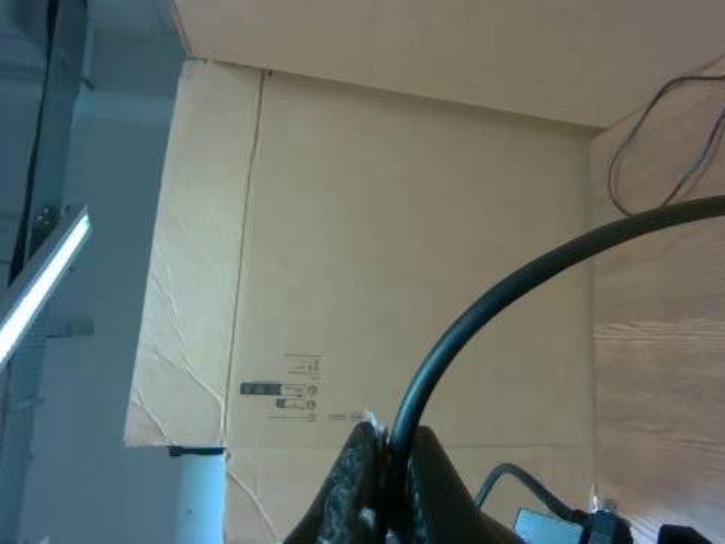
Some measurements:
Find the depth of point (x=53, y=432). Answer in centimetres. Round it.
Somewhere near 373 centimetres.

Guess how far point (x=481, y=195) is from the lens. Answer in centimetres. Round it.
The camera is 96 centimetres from point (x=481, y=195).

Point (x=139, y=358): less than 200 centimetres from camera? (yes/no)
yes

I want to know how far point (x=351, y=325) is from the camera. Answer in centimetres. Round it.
Approximately 91 centimetres.

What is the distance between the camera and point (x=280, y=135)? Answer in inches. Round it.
Around 37 inches.

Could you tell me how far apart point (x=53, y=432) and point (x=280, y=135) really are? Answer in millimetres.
Somewhere around 3753 millimetres.

